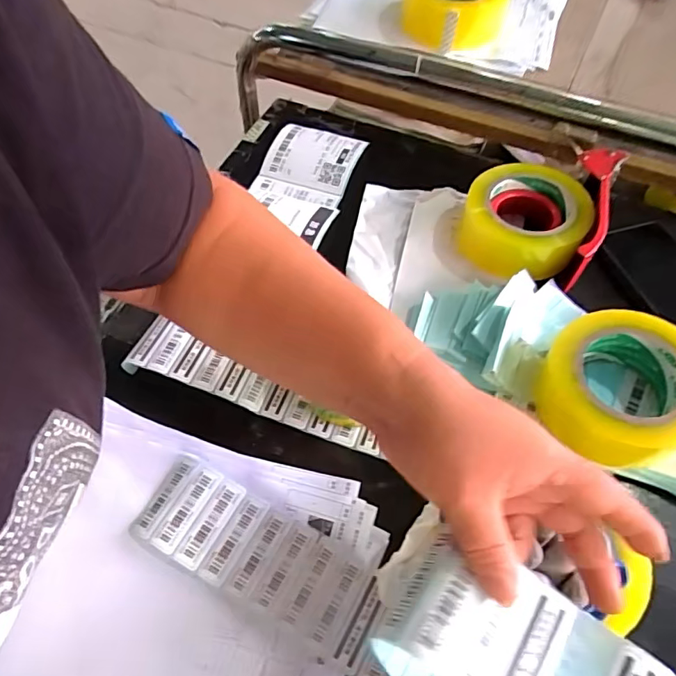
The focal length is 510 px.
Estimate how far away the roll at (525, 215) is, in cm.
49.7
